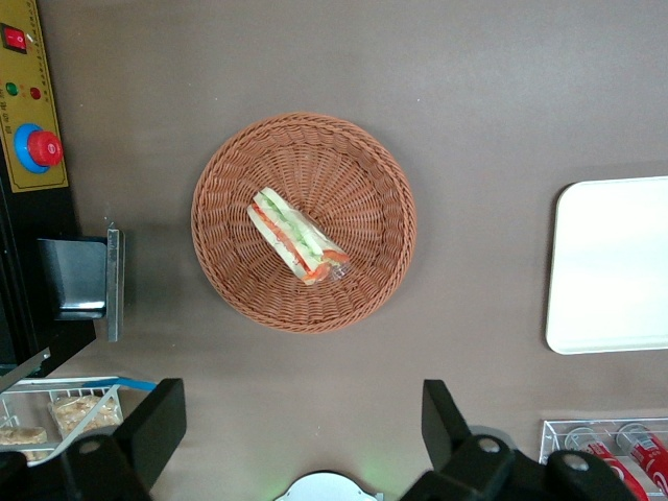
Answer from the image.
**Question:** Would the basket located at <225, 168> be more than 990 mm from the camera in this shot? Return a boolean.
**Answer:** false

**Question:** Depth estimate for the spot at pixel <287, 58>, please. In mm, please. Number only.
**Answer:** 520

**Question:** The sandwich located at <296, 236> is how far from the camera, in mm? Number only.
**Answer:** 489

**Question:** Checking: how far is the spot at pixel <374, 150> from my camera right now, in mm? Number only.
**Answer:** 495

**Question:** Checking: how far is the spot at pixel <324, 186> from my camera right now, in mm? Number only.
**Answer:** 548

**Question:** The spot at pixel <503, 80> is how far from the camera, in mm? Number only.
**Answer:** 523

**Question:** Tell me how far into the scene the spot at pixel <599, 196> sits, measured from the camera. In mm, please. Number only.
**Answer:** 559

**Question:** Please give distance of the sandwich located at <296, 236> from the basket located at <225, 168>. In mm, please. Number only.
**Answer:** 135

